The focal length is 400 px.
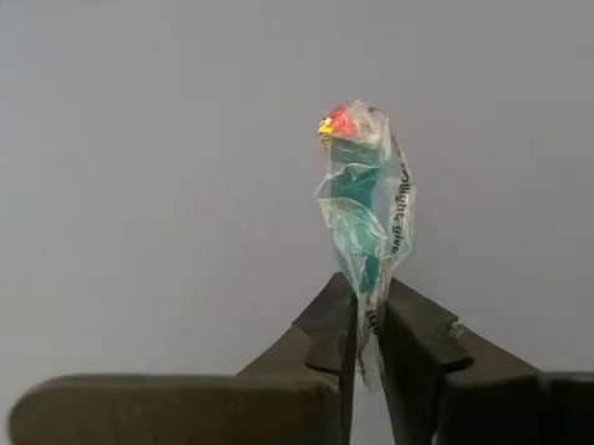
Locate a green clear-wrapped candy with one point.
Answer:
[364,203]

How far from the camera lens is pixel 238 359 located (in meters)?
0.140

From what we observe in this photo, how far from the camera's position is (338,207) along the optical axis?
3.75 inches

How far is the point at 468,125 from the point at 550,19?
0.058 metres

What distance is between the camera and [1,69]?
20.1cm

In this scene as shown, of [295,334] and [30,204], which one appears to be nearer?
[295,334]

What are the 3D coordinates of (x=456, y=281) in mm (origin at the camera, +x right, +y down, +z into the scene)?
(54, 20, 133)

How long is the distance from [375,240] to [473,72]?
0.335ft

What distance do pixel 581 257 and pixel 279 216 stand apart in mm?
105

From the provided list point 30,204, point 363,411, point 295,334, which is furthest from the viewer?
point 30,204

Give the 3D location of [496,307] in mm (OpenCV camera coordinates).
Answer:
(66, 28, 128)

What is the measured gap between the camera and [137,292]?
155 mm

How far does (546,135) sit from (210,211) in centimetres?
12.9

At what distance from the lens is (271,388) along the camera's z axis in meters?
0.035

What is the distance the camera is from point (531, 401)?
0.035 metres

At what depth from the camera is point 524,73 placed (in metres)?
0.149

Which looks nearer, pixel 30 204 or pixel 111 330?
pixel 111 330

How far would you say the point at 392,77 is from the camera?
0.160m
